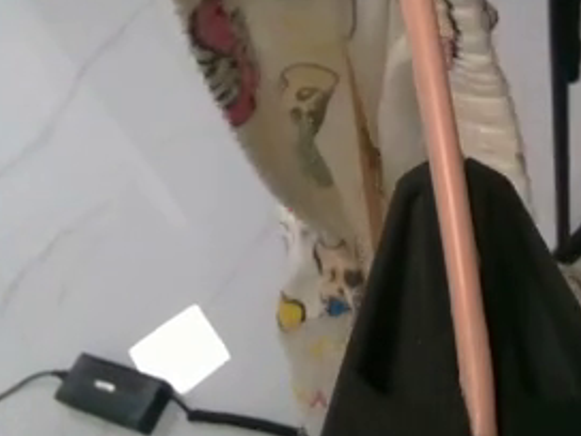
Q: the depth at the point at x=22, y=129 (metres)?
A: I'd say 1.93 m.
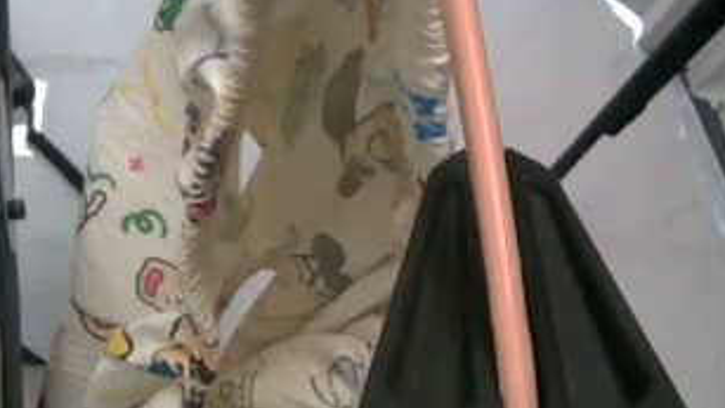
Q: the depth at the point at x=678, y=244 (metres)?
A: I'd say 1.61 m.
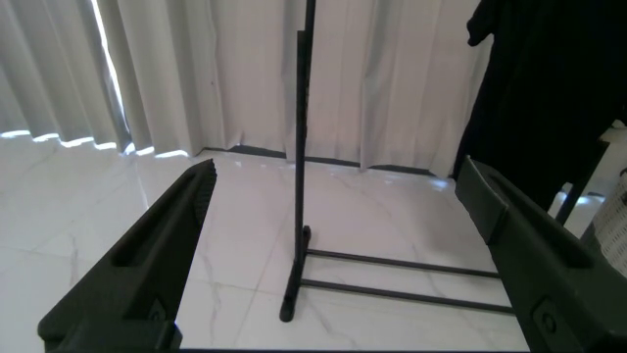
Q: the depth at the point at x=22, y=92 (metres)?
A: I'd say 1.69 m.
